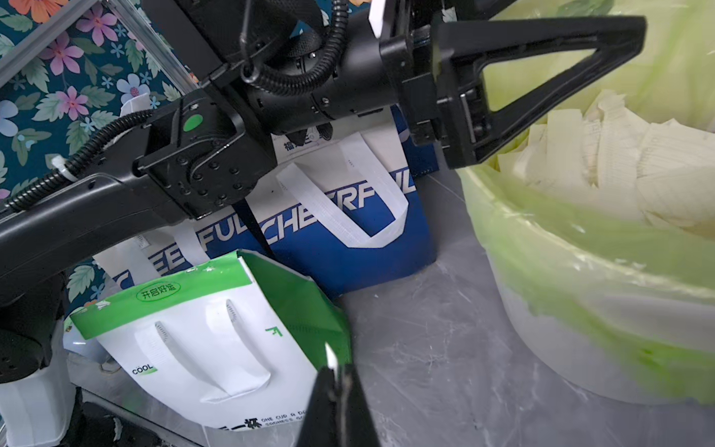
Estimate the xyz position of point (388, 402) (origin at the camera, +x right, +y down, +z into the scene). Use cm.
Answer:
(3.6, 20.3, 44.5)

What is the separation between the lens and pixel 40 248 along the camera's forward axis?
0.213 metres

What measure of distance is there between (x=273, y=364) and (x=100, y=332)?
0.180 metres

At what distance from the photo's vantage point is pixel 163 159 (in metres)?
0.192

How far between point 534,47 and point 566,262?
0.293 feet

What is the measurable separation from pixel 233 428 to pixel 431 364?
26.4 cm

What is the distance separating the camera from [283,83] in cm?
17.5

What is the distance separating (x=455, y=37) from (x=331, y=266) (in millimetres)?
349

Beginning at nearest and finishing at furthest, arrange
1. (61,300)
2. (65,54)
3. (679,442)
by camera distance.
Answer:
(61,300), (679,442), (65,54)

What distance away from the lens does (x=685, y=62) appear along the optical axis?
0.277 meters

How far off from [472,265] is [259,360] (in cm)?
30.2

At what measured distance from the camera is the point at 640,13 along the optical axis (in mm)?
263

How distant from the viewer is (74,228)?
0.685 ft

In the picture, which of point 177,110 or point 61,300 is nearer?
point 177,110

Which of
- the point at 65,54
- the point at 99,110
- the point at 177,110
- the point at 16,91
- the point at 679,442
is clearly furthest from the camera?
the point at 99,110

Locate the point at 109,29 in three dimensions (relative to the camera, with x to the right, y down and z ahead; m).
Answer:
(-0.605, -0.441, 0.740)

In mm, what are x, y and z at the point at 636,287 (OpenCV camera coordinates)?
(110, 23, 149)

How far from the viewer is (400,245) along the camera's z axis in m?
0.442

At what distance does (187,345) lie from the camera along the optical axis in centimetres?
35.6

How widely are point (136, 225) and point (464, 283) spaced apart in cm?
40.1

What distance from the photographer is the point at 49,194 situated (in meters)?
0.207

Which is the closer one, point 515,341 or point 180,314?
point 180,314

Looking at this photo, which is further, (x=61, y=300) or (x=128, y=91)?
(x=128, y=91)
